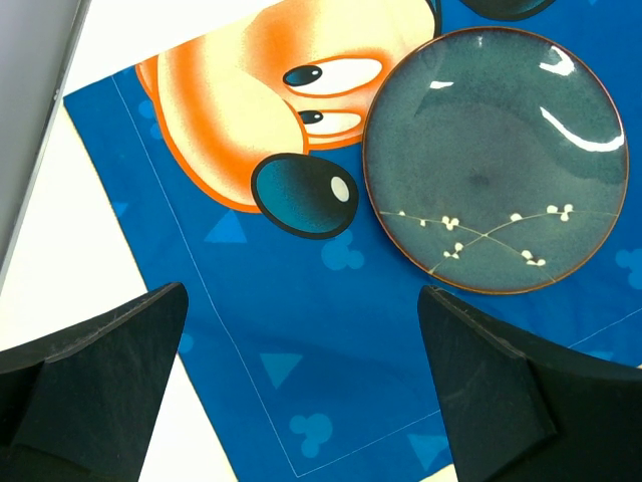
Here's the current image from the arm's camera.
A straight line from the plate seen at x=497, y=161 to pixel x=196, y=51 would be 269mm long.
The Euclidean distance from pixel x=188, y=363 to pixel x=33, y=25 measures 314mm.
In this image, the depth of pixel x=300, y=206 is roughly 322mm.
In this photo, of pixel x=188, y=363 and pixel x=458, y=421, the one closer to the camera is pixel x=458, y=421.
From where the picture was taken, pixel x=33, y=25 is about 330mm away.
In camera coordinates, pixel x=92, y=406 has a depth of 89mm.
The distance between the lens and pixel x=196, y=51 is 328mm.
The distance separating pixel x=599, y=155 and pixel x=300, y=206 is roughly 246mm.
